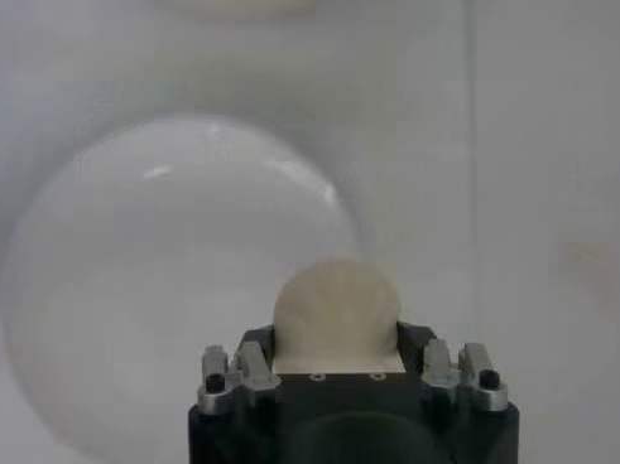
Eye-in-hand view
What's the range from the camera to the surface at (203, 308)?
1. 18.8 centimeters
2. 78.7 centimeters
3. 38.5 centimeters
Answer: 3
Estimate the depth separation of the surface at (591, 133) relative to the surface at (340, 221).
1. 22.3 centimeters
2. 15.8 centimeters
3. 31.5 centimeters
Answer: 2
Compute the depth of the surface at (111, 289) in camera coordinates.
1. 35.7 centimeters
2. 55.2 centimeters
Answer: 1
Give the depth of the surface at (250, 238) relative to the camera.
1. 40.2 centimeters
2. 19.2 centimeters
Answer: 1
Please tell me the depth of the surface at (157, 275) as seen from the camera.
1. 76.8 centimeters
2. 37.1 centimeters
Answer: 2
